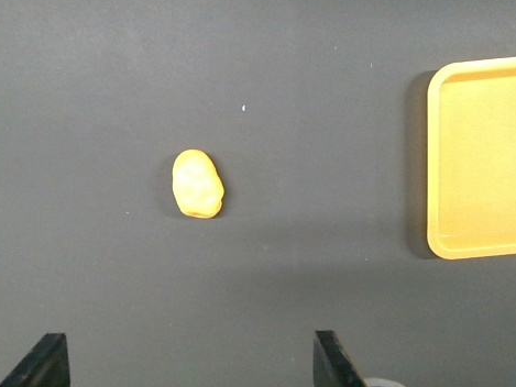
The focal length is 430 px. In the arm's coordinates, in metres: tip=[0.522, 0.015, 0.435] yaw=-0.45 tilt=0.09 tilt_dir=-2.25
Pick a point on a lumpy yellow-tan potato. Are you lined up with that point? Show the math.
Lumpy yellow-tan potato: pixel (197, 186)
Where the gripper would land: (217, 192)
Gap right in the image: about -0.026 m
Gap up in the image: about 0.010 m
Image right, in the arm's axes = (cos(yaw), sin(yaw)) = (cos(-0.45), sin(-0.45)) = (0.900, -0.435)
Image up, in the arm's axes = (-sin(yaw), cos(yaw)) = (0.435, 0.900)
Move = gap right * image right + gap up * image up = -0.026 * (0.900, -0.435) + 0.010 * (0.435, 0.900) = (-0.019, 0.020) m
New position = tip + move = (0.522, 0.015) + (-0.019, 0.020) = (0.503, 0.035) m
Distance to move = sqrt((-0.019)^2 + 0.020^2) = 0.028 m
Lined up (within 0.02 m)? 0.028 >= 0.02, so no
